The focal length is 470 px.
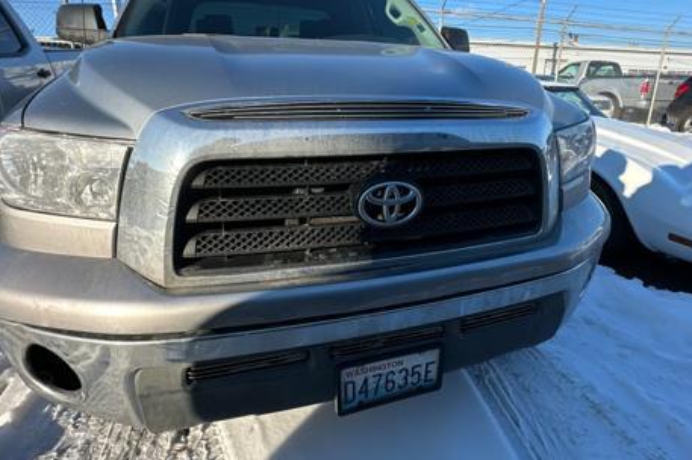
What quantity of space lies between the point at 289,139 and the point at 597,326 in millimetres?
2260

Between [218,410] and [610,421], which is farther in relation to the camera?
[610,421]

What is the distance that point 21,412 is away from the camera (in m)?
1.93

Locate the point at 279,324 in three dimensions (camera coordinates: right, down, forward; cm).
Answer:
(-17, 25, 126)

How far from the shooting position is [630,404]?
6.71 feet

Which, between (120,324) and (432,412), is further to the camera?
(432,412)

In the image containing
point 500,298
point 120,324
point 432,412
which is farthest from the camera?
point 432,412

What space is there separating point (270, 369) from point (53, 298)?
0.57 meters

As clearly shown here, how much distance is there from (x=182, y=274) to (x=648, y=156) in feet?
12.0

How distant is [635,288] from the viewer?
10.2 ft

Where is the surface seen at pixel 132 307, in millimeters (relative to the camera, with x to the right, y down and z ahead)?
(-519, 188, 1177)

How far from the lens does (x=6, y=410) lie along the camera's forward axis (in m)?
1.93

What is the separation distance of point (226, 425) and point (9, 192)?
1.12 meters

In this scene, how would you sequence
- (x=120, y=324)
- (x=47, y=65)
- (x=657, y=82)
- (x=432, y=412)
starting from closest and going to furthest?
(x=120, y=324) < (x=432, y=412) < (x=47, y=65) < (x=657, y=82)

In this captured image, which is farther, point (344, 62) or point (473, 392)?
point (473, 392)

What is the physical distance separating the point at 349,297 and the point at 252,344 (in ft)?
0.91

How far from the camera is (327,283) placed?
1.29 metres

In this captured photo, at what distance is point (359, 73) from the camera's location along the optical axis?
1.50 meters

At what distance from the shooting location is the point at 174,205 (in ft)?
3.98

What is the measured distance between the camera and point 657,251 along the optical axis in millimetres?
3426

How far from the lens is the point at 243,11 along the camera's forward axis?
264 centimetres

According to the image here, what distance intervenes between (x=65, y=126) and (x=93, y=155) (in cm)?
13

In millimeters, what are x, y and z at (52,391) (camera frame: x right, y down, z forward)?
(-824, 450, 1380)
